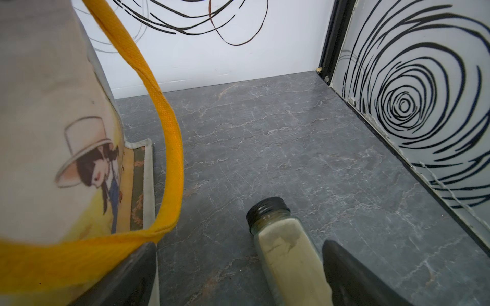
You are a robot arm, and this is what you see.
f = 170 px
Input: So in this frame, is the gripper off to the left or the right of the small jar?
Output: left
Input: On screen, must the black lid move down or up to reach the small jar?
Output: down
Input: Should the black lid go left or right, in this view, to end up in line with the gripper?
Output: left
